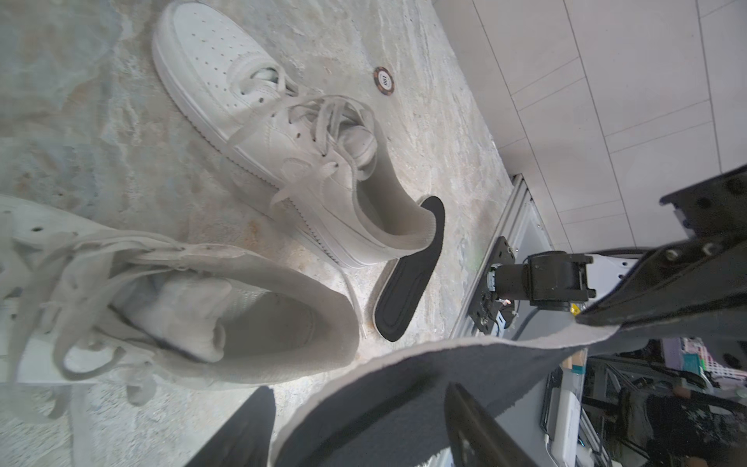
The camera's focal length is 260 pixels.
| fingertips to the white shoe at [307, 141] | 0.042 metres to the left; 0.064 metres up; 0.147 metres forward |
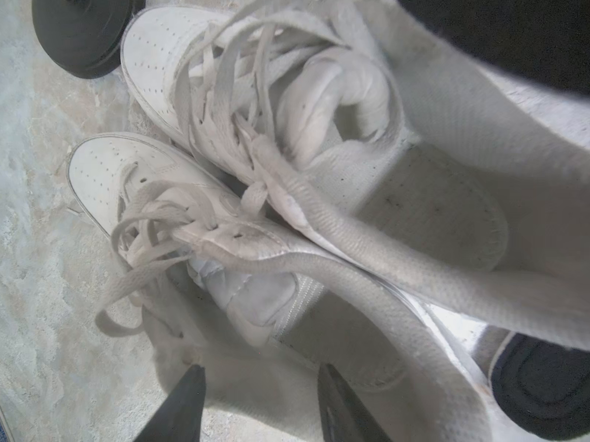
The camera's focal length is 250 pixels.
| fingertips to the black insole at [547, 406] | 0.177 metres to the right; 0.071 metres down; 0.029 metres forward |
